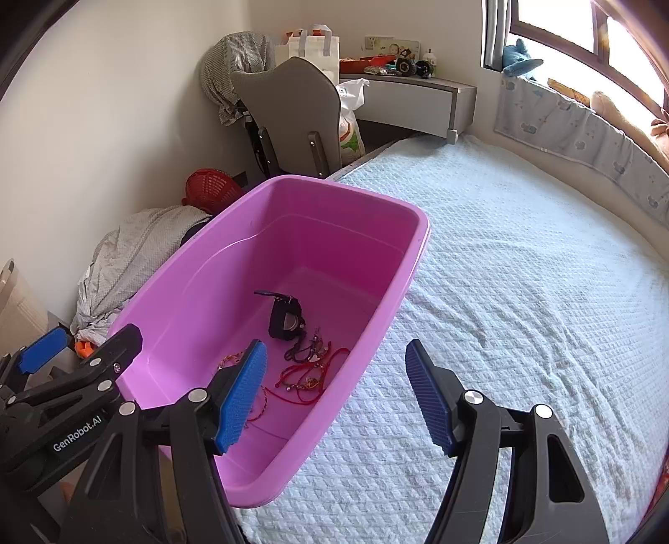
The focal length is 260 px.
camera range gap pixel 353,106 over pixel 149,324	450 millimetres
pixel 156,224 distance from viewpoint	772 millimetres
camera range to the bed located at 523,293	423 millimetres
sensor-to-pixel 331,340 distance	396 millimetres
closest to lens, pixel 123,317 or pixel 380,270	pixel 123,317
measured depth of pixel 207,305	336 millimetres
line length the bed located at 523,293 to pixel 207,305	573 millimetres
